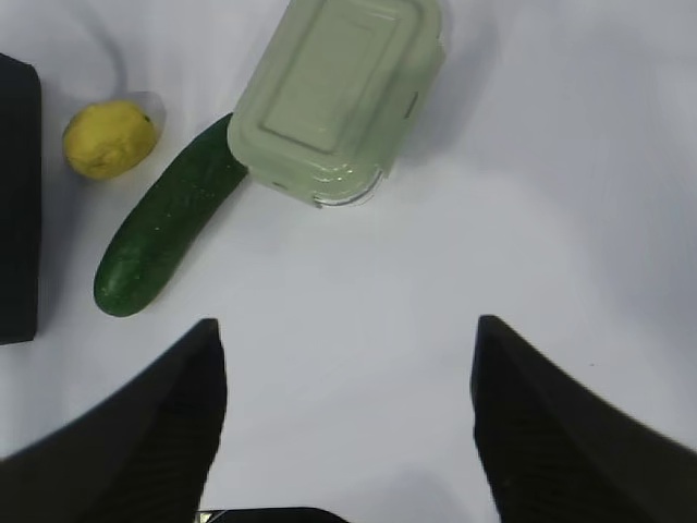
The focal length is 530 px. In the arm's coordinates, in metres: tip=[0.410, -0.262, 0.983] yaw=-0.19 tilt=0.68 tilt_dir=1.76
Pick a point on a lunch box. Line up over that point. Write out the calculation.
Lunch box: at (338, 94)
Spot straight below the gripper: (438, 349)
Offset right in the image ≈ -0.046 m
Offset up in the image ≈ 0.146 m
Image right, in the arm's axes = (cos(yaw), sin(yaw)) = (cos(-0.19), sin(-0.19)) = (0.982, -0.189)
Image up, in the arm's axes = (-sin(yaw), cos(yaw)) = (0.189, 0.982)
Move = offset right × image right + offset up × image up = -0.046 × (0.982, -0.189) + 0.146 × (0.189, 0.982) = (-0.018, 0.152) m
New position = tip + move = (0.410, -0.262) + (-0.018, 0.152) = (0.392, -0.110) m
Distance to move = √((-0.018)² + 0.152²) = 0.153 m
Lined up to begin with (within 0.02 m)? 0.153 ≥ 0.02, so no
